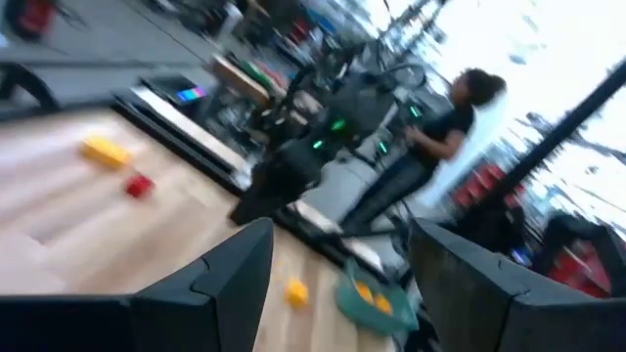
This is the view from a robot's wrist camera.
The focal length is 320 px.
What's the distance from my viewpoint to the spot at column 150, row 149? No need to be exact. Answer: The spot at column 150, row 149 appears at a camera distance of 61 centimetres.
Depth of the spot at column 96, row 132 from the viewer? No need to be exact. Answer: The distance between the lens and the spot at column 96, row 132 is 55 centimetres.
What depth does the camera see the spot at column 528, row 59 at? No need to be exact. Answer: The spot at column 528, row 59 appears at a camera distance of 381 centimetres.
What is the distance between the camera and the spot at column 43, row 18? No need to be exact. Answer: From the viewpoint of this photo, the spot at column 43, row 18 is 229 centimetres away.
Would the spot at column 92, row 169 be farther from the viewpoint than the spot at column 298, row 262? Answer: no
How far off is the spot at column 217, row 101 from whoever took this picture? No need to be exact. Answer: Relative to the camera, the spot at column 217, row 101 sits at a depth of 173 centimetres.
How much is the distance from the spot at column 96, row 132 to the spot at column 150, row 149? No need to be exact. Answer: Measured in 3D, the distance from the spot at column 96, row 132 to the spot at column 150, row 149 is 9 centimetres.
